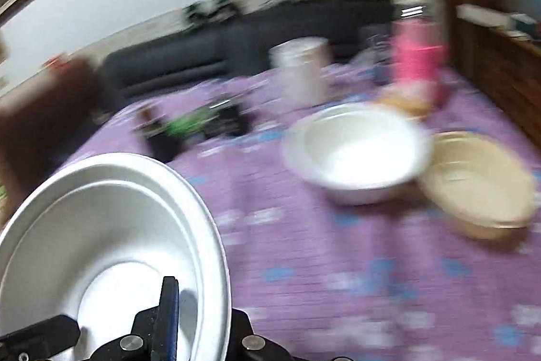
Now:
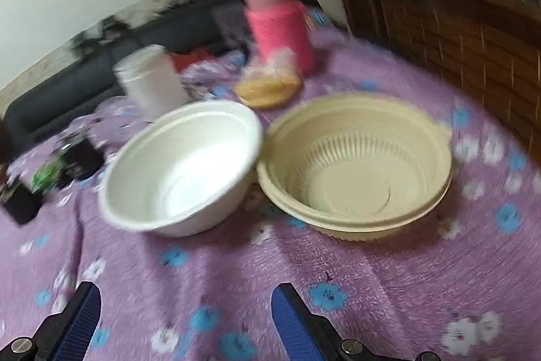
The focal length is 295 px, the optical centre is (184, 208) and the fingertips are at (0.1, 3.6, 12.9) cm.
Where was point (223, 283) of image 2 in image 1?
[392, 245]
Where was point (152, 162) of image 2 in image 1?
[323, 139]
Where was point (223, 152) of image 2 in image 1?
[389, 148]
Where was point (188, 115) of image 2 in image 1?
[358, 110]
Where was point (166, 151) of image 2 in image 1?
[336, 134]
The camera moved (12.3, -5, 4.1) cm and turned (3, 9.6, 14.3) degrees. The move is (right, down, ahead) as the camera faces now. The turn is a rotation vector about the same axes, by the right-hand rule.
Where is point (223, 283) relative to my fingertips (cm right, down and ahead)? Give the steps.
Same point in image 1: (392, 245)
Lens distortion: too large to triangulate
Depth ≈ 20.1 cm
Right of the camera ≈ 2.7 cm
Down from the camera ≈ 5.3 cm
Offset = (right, down, depth) − fingertips = (2.7, 5.3, 20.1) − (0.1, 3.6, 12.9) = (2.6, 1.7, 7.2) cm
Is that point where the fingertips would close? no
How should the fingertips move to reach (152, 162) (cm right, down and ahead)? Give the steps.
Same point in image 1: (323, 139)
Lens distortion: too large to triangulate
Depth ≈ 30.0 cm
Right of the camera = (x − centre x) × depth / focal length = (152 − 184) × 30.0 / 295 = -3.3 cm
Down from the camera = (y − centre y) × depth / focal length = (162 − 208) × 30.0 / 295 = -4.7 cm
Offset = (right, down, depth) − fingertips = (-3.3, -4.7, 30.0) − (0.1, 3.6, 12.9) = (-3.4, -8.3, 17.1) cm
Is that point where the fingertips would close? no
